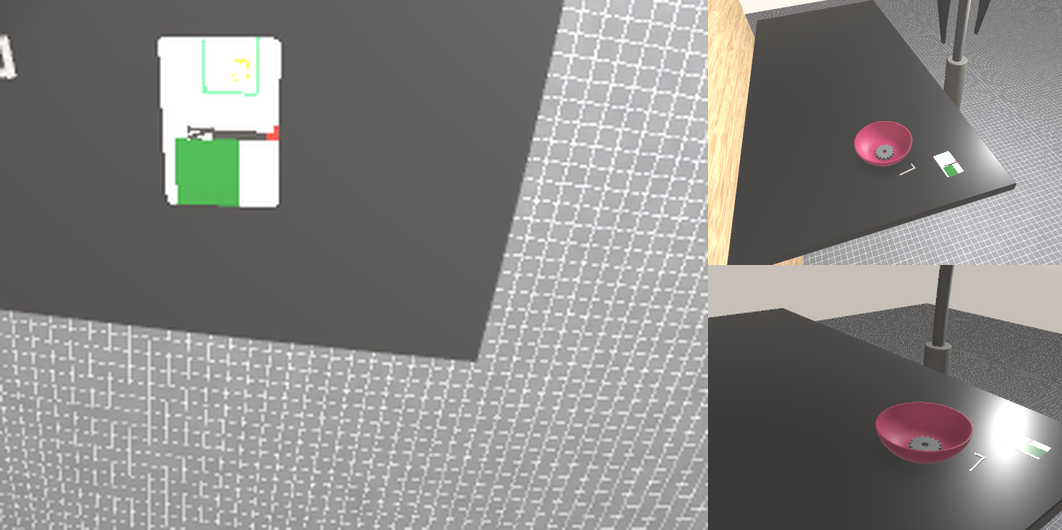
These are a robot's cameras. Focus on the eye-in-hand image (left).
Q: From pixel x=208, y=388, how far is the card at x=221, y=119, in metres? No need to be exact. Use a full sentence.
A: Going straight from pixel x=208, y=388 to the card at x=221, y=119 covers 1.38 metres.
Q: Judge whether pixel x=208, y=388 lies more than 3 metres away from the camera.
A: nope
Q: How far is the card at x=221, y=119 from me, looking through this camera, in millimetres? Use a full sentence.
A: The card at x=221, y=119 sits 453 millimetres from the camera.
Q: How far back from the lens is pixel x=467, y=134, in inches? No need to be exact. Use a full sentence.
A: Pixel x=467, y=134 has a depth from the camera of 18 inches.
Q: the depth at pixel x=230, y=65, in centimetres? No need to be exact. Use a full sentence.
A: The depth of pixel x=230, y=65 is 44 centimetres.
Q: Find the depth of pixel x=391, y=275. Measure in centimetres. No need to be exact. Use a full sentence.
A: Pixel x=391, y=275 has a depth from the camera of 50 centimetres.
